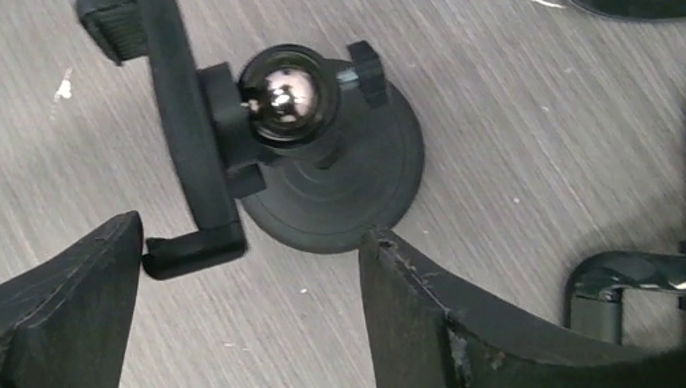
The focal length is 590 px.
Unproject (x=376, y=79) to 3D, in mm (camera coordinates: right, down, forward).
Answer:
(8, -30, 155)

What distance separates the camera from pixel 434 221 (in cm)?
34.9

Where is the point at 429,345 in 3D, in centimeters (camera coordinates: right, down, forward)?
(1.2, 2.2, 9.0)

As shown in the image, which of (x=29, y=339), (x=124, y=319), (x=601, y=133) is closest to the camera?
(x=29, y=339)

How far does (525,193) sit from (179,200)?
0.660ft

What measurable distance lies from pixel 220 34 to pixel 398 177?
5.48 inches

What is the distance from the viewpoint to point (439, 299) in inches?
3.81

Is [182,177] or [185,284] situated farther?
[185,284]

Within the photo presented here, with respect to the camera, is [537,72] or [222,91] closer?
[222,91]

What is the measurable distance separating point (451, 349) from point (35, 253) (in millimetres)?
346

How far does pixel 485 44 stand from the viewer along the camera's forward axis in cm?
34.9

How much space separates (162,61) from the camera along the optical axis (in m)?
0.129

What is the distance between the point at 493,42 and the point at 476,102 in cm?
3.6

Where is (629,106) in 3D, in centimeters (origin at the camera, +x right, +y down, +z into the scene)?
(15.6, -4.9, 34.7)

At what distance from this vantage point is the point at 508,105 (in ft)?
1.143

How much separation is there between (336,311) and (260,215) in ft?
0.236

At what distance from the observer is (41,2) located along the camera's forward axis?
35.5 cm

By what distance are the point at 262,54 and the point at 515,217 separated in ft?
0.775

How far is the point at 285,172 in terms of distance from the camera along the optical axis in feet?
1.091

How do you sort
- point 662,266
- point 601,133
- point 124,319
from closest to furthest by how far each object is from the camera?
point 124,319, point 662,266, point 601,133

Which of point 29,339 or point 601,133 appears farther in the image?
point 601,133

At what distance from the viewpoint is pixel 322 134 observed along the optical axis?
149mm

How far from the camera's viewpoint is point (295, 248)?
1.153 ft
